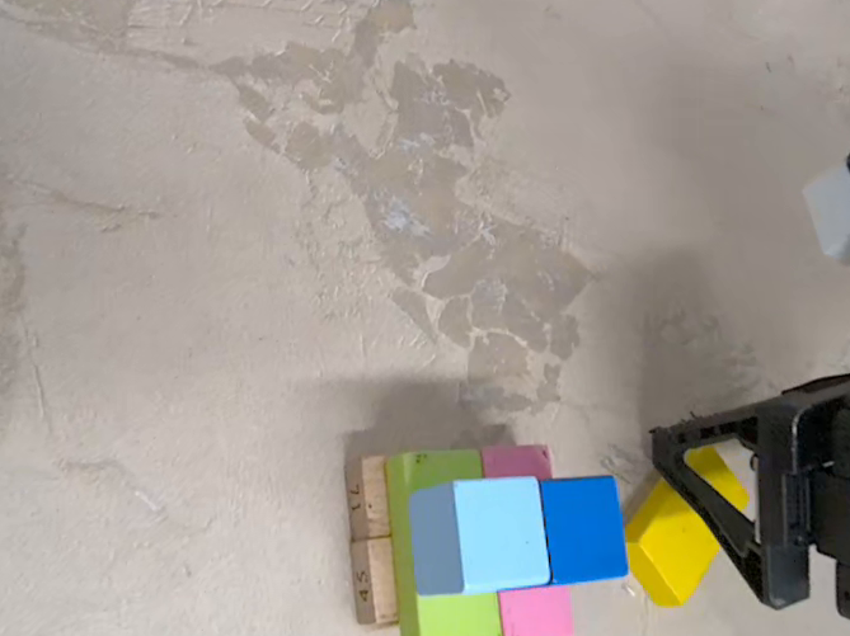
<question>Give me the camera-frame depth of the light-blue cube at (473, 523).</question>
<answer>~9.7 in.</answer>
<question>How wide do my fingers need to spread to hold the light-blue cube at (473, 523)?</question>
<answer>~1.6 in.</answer>
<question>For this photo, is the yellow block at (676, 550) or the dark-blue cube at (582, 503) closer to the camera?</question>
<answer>The dark-blue cube.</answer>
